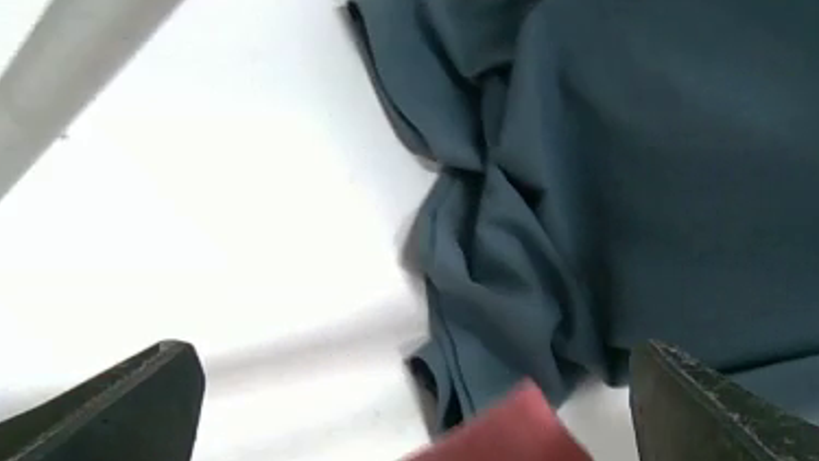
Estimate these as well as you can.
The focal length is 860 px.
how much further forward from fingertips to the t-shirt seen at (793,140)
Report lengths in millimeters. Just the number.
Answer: 270
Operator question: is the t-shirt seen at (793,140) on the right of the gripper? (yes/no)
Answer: yes
